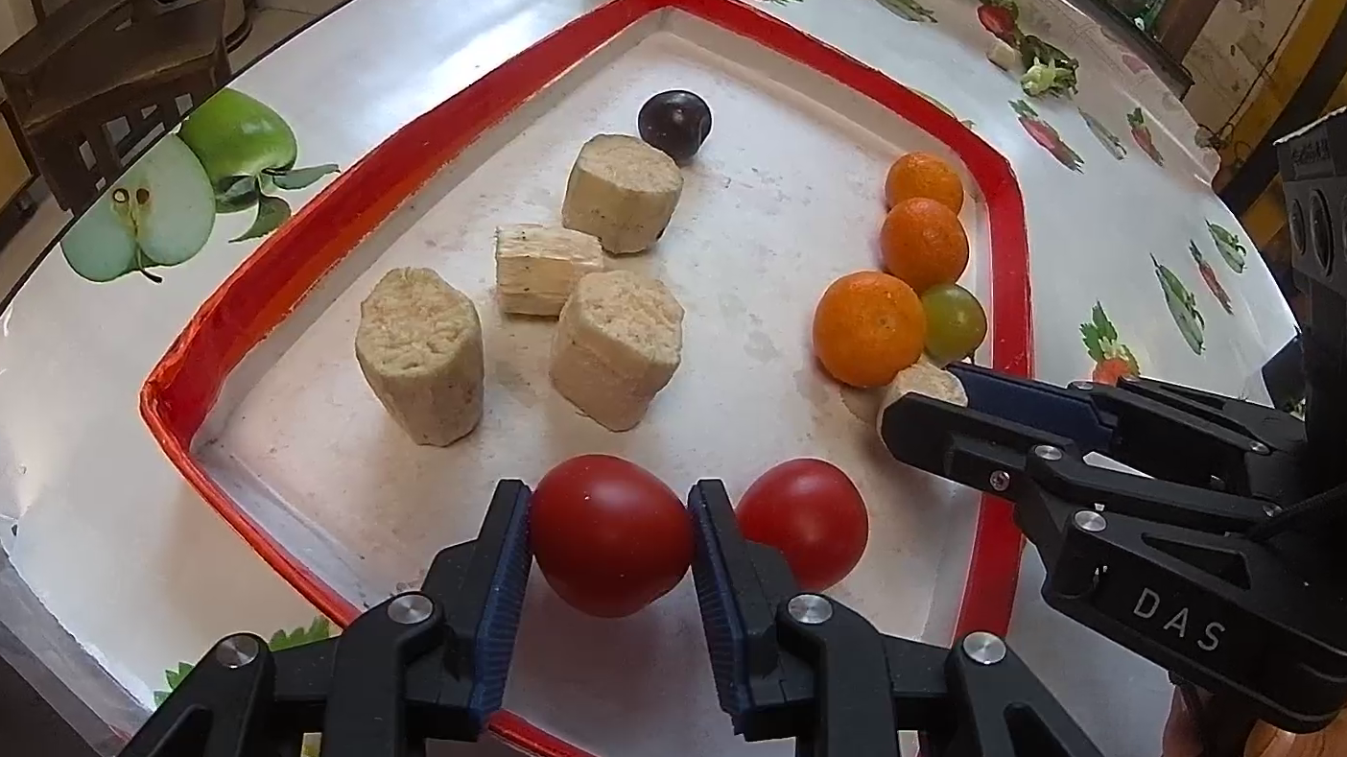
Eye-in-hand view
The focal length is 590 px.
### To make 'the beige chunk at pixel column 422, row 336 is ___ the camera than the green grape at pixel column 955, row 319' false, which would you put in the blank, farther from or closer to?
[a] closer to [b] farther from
[b]

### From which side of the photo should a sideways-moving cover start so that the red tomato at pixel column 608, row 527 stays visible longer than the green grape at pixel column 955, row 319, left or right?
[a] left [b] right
[b]

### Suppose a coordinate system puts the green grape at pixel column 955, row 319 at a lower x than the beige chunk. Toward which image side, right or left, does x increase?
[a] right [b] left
[b]

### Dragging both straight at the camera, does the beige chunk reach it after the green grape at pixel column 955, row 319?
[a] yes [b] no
[b]

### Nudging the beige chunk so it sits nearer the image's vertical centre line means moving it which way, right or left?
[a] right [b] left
[a]

